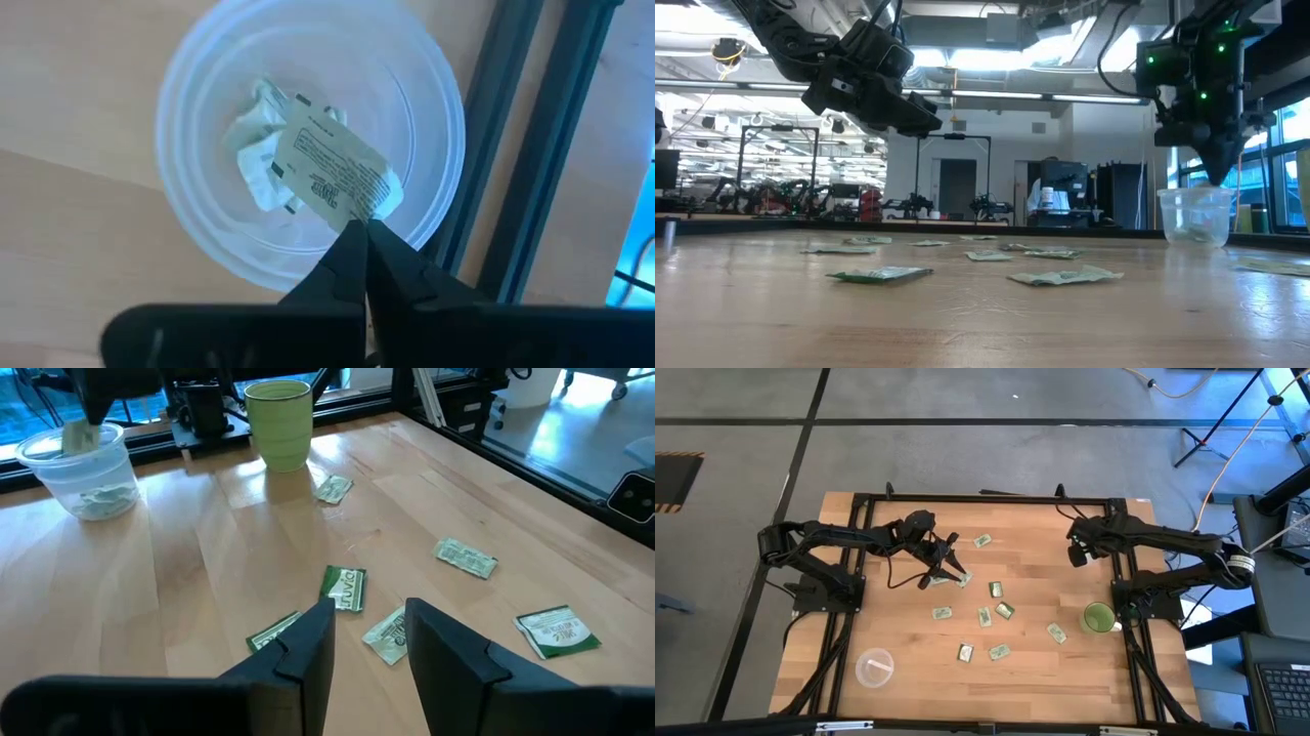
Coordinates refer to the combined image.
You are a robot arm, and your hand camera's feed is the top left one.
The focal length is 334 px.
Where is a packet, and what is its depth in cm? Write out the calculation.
Location: (332, 175)
Edges: (302, 199), (359, 138)
Size in pixels = √((359 - 302)² + (199 - 138)²) = 83 px
True size ≈ 3.1 cm
Depth = focal length · true size / size in pixels = 334 · 3.1 / 83 = 12.5 cm
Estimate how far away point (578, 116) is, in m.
0.224
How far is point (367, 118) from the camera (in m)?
0.204
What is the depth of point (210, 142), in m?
0.186
